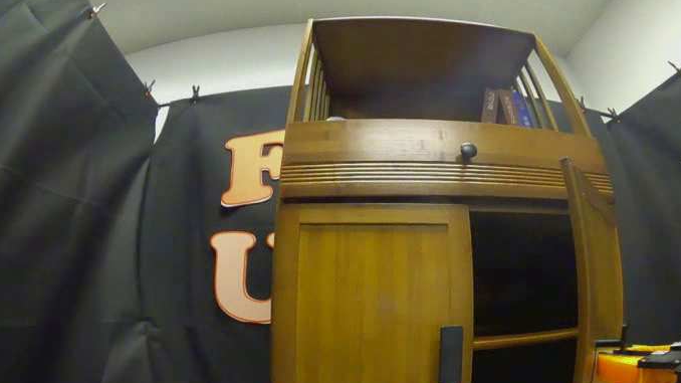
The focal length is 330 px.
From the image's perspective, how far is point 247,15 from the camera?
7.057 ft

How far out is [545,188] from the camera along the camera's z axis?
1.408 feet

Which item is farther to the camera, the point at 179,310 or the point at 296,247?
the point at 179,310

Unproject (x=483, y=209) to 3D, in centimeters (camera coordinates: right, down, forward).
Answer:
(21.0, 2.4, 44.0)

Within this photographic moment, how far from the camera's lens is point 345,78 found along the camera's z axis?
3.031 ft

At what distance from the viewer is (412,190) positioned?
447 mm

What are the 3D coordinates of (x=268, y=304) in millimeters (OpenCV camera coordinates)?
(-208, 356, 842)

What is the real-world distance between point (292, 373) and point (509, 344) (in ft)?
1.02

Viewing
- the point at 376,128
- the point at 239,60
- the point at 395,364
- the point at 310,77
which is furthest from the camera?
the point at 239,60

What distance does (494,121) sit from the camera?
0.70 m

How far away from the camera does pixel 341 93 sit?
0.99 metres

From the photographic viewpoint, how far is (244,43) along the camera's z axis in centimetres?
217.1

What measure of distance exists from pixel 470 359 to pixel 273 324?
27.5cm

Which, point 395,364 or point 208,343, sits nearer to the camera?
point 395,364

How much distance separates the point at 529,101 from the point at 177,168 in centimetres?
116.9

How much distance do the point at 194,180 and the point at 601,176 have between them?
1.16 metres

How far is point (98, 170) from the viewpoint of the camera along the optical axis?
0.80 metres

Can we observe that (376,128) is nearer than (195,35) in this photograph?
Yes

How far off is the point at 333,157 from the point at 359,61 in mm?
526

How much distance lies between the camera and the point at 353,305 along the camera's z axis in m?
0.40

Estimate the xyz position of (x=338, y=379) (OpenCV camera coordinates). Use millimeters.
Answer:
(-3, 281, 358)

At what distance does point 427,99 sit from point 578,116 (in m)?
0.52

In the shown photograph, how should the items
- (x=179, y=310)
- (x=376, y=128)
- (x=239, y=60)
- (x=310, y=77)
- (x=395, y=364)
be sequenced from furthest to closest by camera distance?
(x=239, y=60) → (x=179, y=310) → (x=310, y=77) → (x=376, y=128) → (x=395, y=364)
